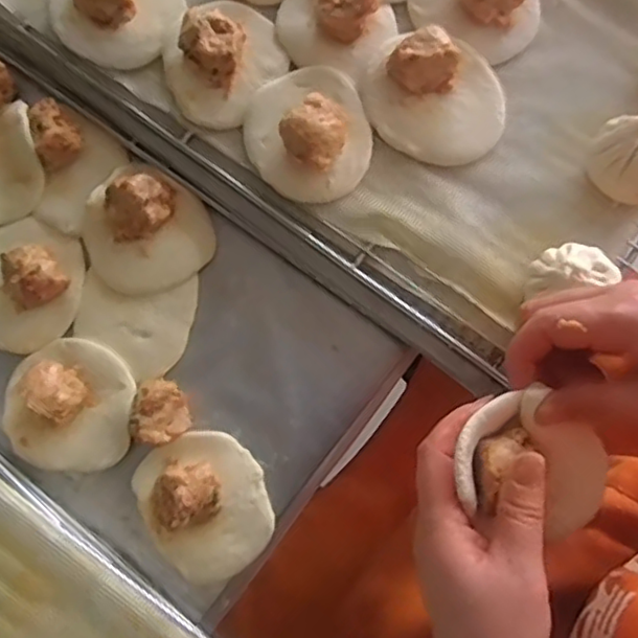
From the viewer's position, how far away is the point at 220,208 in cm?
47.5

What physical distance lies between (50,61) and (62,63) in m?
0.010

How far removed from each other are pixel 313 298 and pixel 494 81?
197mm

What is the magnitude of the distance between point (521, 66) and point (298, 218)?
19.2cm

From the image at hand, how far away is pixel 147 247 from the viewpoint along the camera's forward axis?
0.470 m

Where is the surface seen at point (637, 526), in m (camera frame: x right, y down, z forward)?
(0.185, 0.121, 0.387)

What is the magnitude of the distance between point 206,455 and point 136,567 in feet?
0.300

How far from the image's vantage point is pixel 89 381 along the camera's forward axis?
46.3 centimetres

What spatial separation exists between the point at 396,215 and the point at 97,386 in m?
0.236

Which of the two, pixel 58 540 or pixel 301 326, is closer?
pixel 58 540

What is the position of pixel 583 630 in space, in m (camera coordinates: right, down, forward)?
(0.121, 0.142, 0.304)

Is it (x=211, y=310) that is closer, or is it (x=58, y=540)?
(x=58, y=540)

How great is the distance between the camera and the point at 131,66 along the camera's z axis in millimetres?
472

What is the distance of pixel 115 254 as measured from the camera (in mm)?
470

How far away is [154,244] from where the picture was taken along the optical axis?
0.472 m

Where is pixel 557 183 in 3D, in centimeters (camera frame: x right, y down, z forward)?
(16.5, -9.4, 46.2)

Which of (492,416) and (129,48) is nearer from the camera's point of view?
(492,416)

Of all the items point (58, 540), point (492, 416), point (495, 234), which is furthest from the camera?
point (495, 234)

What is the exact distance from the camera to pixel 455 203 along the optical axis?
0.458 m

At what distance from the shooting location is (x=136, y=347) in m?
0.464

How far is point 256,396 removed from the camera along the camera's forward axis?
460mm

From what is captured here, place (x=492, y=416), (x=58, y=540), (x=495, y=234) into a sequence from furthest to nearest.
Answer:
(x=495, y=234) > (x=58, y=540) > (x=492, y=416)

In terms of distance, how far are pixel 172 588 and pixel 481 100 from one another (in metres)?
0.398
